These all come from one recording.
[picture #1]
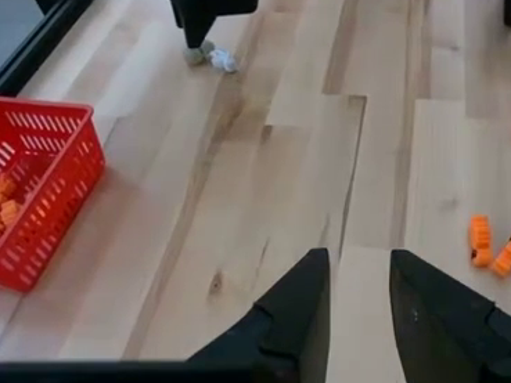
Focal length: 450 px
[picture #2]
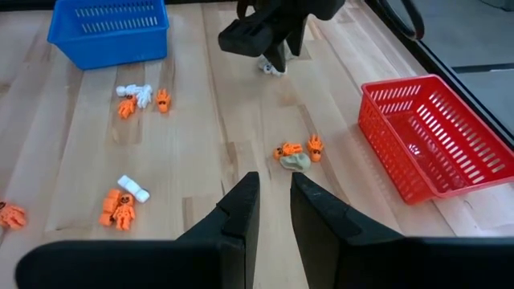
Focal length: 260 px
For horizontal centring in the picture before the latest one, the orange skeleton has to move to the left.
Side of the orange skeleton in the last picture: left.
